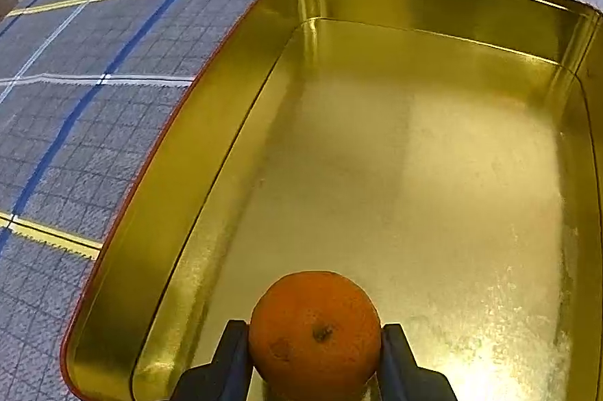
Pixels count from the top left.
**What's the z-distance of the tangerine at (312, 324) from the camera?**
0.106 meters

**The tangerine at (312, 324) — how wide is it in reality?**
0.037 meters

